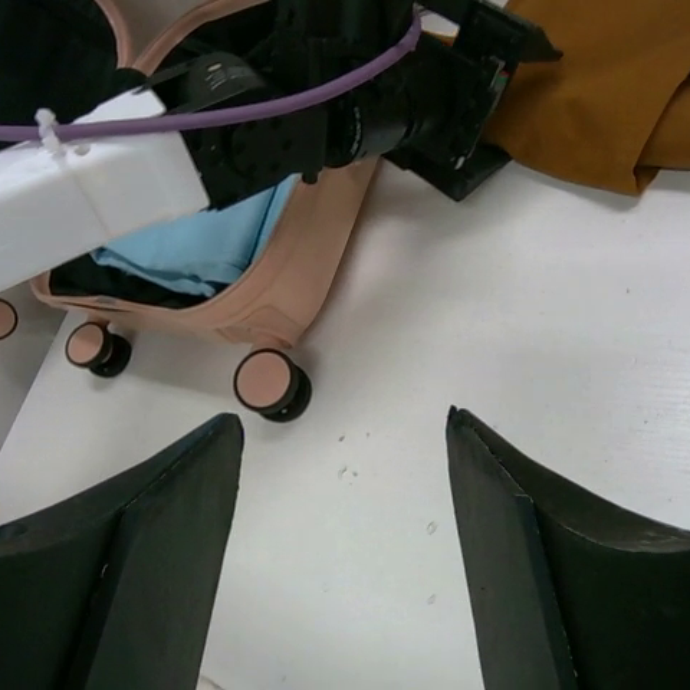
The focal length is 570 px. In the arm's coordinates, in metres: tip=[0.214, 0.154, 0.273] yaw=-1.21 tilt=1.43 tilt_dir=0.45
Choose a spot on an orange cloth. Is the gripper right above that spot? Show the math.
Orange cloth: at (659, 85)
Spot straight below the gripper: (576, 567)
Offset right in the picture: about 0.125 m
Offset up in the picture: about 0.280 m
Picture right, in the arm's axes = (cos(yaw), sin(yaw)) = (cos(-1.21), sin(-1.21)) = (0.353, -0.936)
Picture up, in the arm's axes = (-sin(yaw), cos(yaw)) = (0.936, 0.353)
Move = offset right * picture right + offset up * picture up = 0.125 * (0.353, -0.936) + 0.280 * (0.936, 0.353) = (0.306, -0.018) m
Target = tip + move = (0.214, 0.154) + (0.306, -0.018) = (0.520, 0.136) m
Length of the move = sqrt(0.306^2 + (-0.018)^2) = 0.307 m
Lined up (within 0.02 m)? 0.307 >= 0.02, so no
